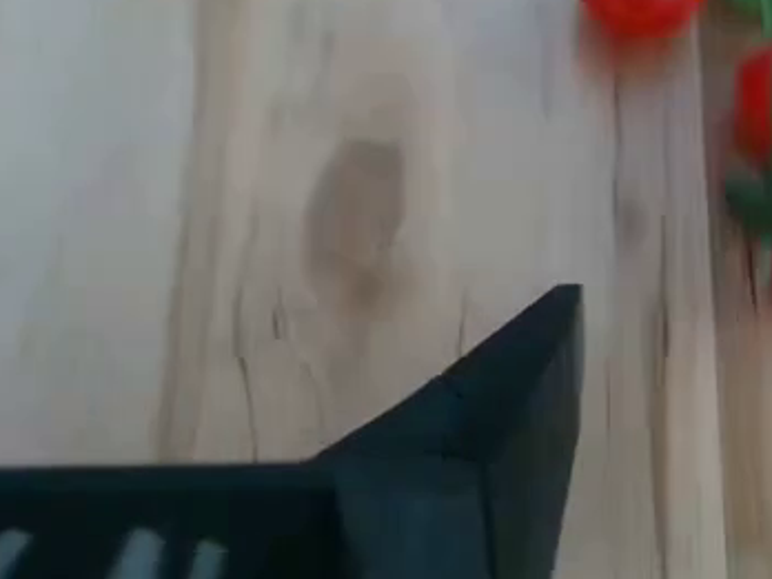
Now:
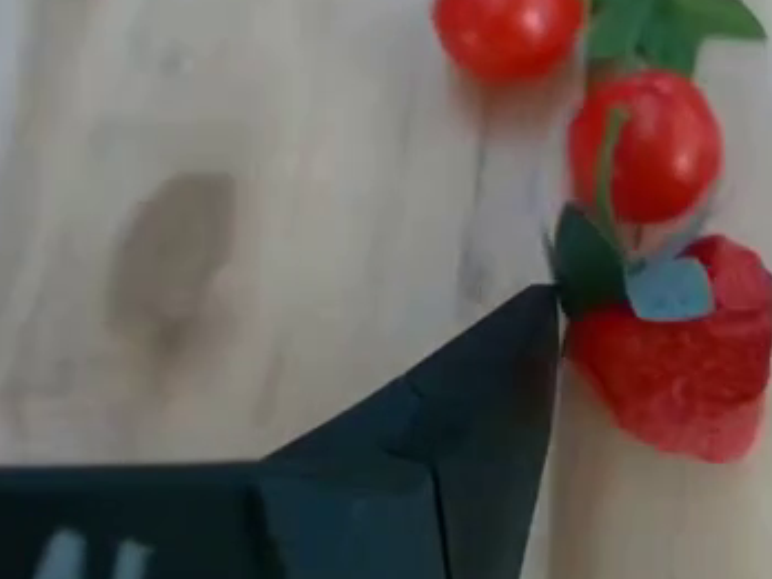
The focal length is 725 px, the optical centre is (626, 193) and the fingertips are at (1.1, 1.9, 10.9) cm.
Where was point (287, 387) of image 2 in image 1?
[470, 327]
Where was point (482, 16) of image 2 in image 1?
out of view
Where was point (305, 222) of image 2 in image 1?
[469, 179]
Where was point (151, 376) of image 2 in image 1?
[352, 324]
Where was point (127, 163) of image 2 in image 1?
[303, 135]
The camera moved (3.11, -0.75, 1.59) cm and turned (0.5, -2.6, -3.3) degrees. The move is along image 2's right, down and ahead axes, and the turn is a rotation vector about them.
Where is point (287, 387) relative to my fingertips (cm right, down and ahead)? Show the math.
Same point in image 1: (470, 327)
Lens distortion: small
Corrected for the turn = (470, 327) rotated by (-0.5, 2.6, 3.3) degrees = (496, 324)
Shift in x = 496 - 287 = 209 px
Pixels from centre = 496 - 626 = -130 px
Depth = (focal length * move right - pixels from centre * move ahead) / shift = (725 * 3.11 - (-130) * 1.59) / 209 = (2254.75 - (-206.7)) / 209 = 2461.45 / 209 = 11.8 cm
Right of the camera = (x - centre x) * depth / focal length = (287 - 626) * 11.8 / 725 = -5.5 cm
Down from the camera = (y - centre y) * depth / focal length = (387 - 193) * 11.8 / 725 = 3.2 cm
From the fingertips = (right, down, depth) - fingertips = (-5.5, 3.2, 11.8) - (1.1, 1.9, 10.9) = (-6.6, 1.3, 0.9) cm
Between the fingers? no
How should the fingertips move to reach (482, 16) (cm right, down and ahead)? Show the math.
Same point in image 1: out of view, so can't triangulate
Estimated depth ~ 11.8 cm
Right of the camera = (x - centre x) * depth / focal length = (482 - 626) * 11.8 / 725 = -2.3 cm
Down from the camera = (y - centre y) * depth / focal length = (16 - 193) * 11.8 / 725 = -2.9 cm
From the fingertips = (right, down, depth) - fingertips = (-2.3, -2.9, 11.8) - (1.1, 1.9, 10.9) = (-3.4, -4.8, 0.9) cm
Between the fingers? no
